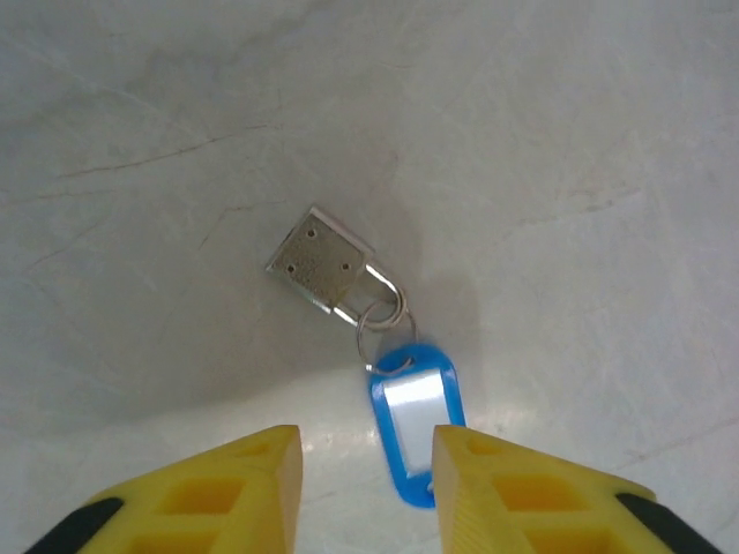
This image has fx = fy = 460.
distance from camera to point 348,481? -> 11.8 centimetres.
Does point 222,68 appear deeper in the image than point 624,124? (Y/N) -> N.
Give me the direct distance from point 348,481 to point 20,359. -> 8.1 centimetres.
